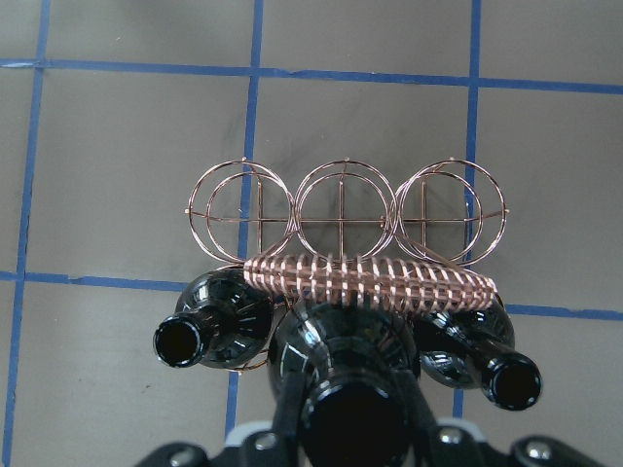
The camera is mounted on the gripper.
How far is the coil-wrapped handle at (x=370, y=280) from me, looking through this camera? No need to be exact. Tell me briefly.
The distance between the lens and the coil-wrapped handle at (x=370, y=280) is 156 mm.
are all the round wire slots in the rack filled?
no, some of the round slots are empty.
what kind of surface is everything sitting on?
it's a plain grey surface marked with a grid of blue lines.
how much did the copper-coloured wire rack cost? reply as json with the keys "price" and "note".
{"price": null, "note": "can't tell the price from the photo"}
